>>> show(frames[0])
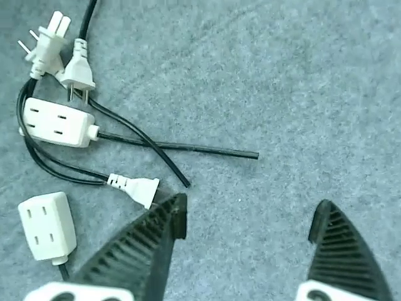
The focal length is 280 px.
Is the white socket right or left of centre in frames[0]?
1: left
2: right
1

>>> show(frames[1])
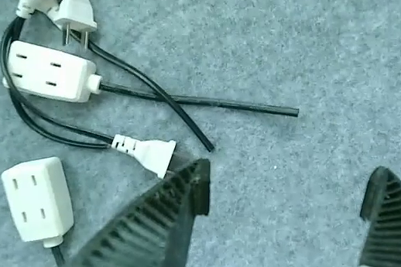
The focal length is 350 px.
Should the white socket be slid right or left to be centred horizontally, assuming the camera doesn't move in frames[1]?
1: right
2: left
1

